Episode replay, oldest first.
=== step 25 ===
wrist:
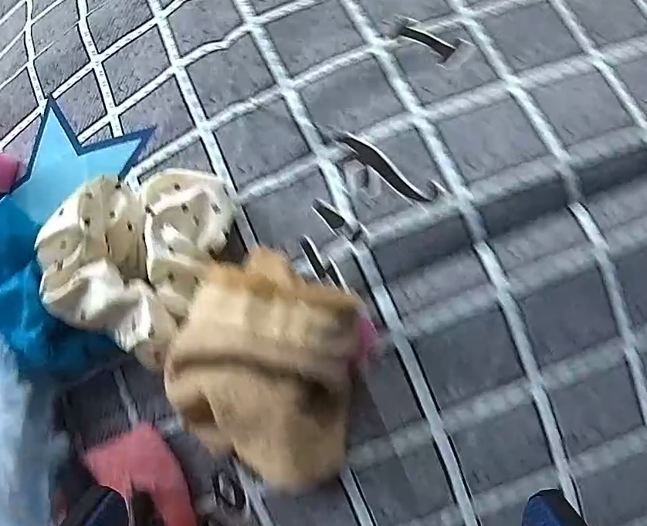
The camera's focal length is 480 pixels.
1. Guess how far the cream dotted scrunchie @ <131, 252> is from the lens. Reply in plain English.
Along the camera's viewing axis, the cream dotted scrunchie @ <131, 252> is 16.5 cm out.
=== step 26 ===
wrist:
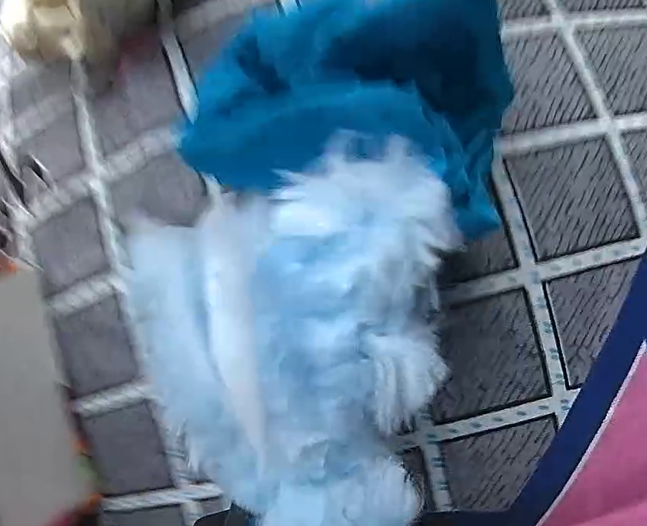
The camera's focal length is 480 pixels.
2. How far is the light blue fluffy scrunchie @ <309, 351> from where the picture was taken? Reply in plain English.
Measured from the camera, the light blue fluffy scrunchie @ <309, 351> is 10.2 cm away.
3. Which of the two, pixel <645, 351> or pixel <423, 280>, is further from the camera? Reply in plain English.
Out of pixel <645, 351> and pixel <423, 280>, the one further from the camera is pixel <645, 351>.
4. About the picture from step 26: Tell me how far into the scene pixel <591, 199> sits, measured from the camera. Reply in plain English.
The camera is separated from pixel <591, 199> by 13.8 cm.
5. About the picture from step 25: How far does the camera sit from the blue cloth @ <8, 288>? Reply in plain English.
The blue cloth @ <8, 288> appears at a camera distance of 16.0 cm.
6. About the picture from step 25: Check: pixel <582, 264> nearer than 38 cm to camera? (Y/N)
Y
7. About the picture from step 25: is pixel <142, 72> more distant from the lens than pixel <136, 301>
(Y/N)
Y
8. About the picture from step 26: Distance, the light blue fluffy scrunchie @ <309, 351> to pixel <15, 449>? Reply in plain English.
The light blue fluffy scrunchie @ <309, 351> and pixel <15, 449> are 11.9 cm apart.
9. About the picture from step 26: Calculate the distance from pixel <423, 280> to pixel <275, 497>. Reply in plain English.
The actual distance between pixel <423, 280> and pixel <275, 497> is close to 5.9 cm.
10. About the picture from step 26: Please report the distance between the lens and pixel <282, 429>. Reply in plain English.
Along the camera's viewing axis, pixel <282, 429> is 9.9 cm out.
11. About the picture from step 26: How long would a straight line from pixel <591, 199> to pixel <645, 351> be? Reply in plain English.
The Euclidean distance from pixel <591, 199> to pixel <645, 351> measures 5.3 cm.
